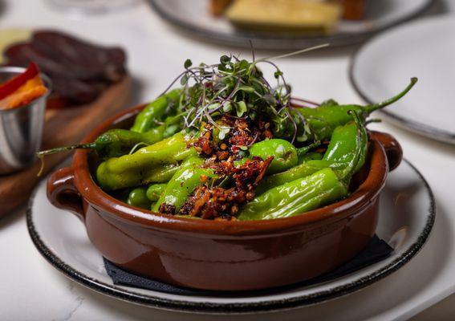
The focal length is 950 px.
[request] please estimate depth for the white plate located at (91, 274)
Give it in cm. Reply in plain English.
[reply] The depth of the white plate located at (91, 274) is 48.9cm.
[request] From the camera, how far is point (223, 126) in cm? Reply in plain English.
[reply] The range from the camera to point (223, 126) is 49.8cm.
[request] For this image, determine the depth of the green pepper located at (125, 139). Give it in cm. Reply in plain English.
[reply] The range from the camera to the green pepper located at (125, 139) is 51.8cm.
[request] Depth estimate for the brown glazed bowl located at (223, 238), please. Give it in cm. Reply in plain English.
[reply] Looking through the camera, the brown glazed bowl located at (223, 238) is about 45.6cm away.
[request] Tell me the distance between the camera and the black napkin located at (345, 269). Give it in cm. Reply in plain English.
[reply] The depth of the black napkin located at (345, 269) is 48.5cm.
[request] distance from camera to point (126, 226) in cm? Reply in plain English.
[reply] Measured from the camera, point (126, 226) is 47.6cm away.
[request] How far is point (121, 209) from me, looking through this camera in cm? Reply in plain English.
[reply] The picture puts point (121, 209) at a depth of 46.9cm.
